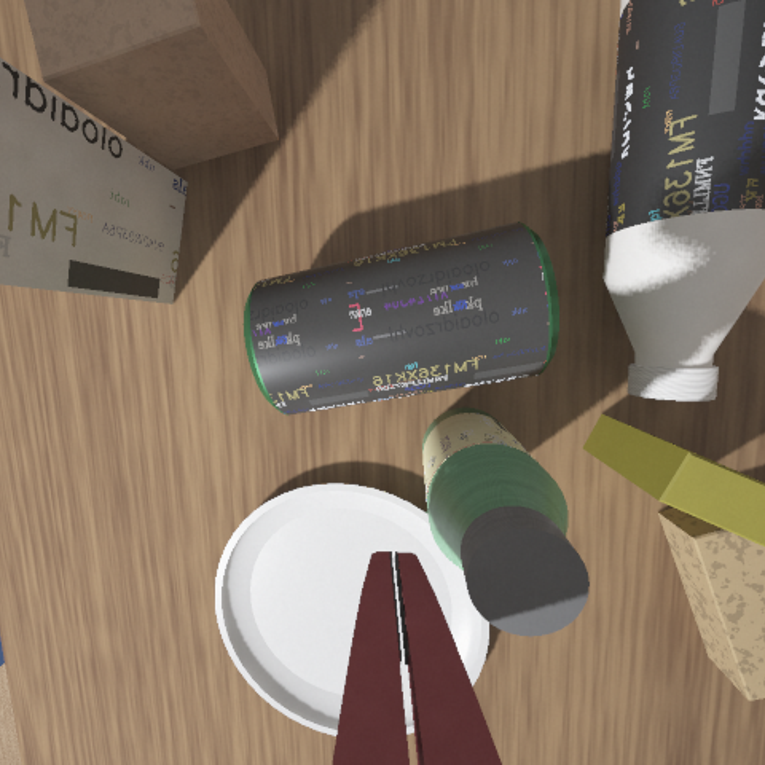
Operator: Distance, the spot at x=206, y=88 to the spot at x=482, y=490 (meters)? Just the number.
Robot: 0.189
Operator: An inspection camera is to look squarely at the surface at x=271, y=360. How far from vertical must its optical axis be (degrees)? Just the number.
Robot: 9
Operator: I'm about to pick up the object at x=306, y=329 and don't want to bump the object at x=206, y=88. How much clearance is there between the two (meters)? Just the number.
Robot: 0.077
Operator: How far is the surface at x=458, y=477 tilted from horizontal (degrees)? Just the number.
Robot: 67
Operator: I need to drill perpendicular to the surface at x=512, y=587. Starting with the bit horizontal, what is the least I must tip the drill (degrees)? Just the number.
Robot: 90
